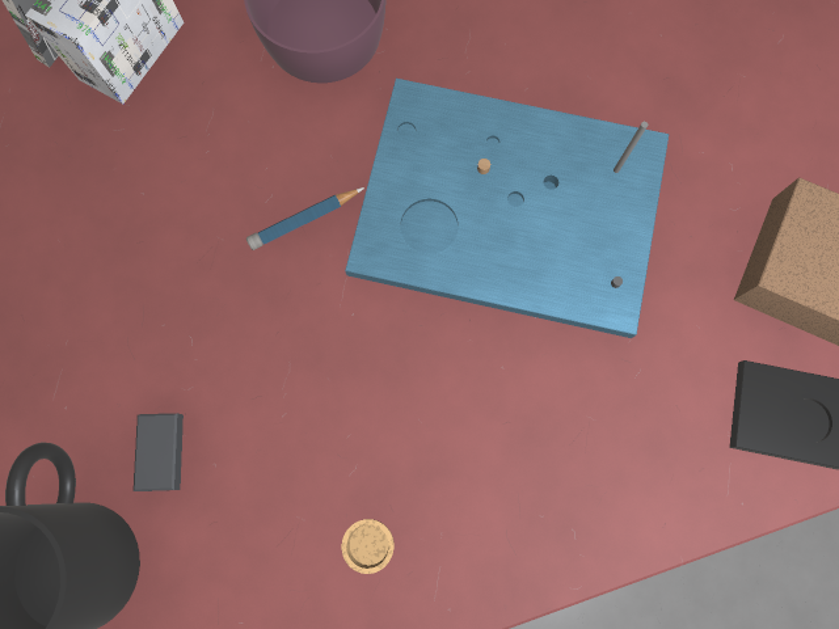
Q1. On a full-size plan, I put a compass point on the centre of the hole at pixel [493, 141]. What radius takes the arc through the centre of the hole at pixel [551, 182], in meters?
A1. 0.053

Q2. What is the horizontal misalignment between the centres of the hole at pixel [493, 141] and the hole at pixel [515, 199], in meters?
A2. 0.048

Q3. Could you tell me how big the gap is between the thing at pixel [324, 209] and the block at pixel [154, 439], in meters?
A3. 0.126

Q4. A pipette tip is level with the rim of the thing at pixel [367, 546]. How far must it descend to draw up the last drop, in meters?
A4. 0.013

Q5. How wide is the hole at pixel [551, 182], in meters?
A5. 0.011

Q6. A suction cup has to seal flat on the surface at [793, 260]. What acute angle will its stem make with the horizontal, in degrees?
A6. 90

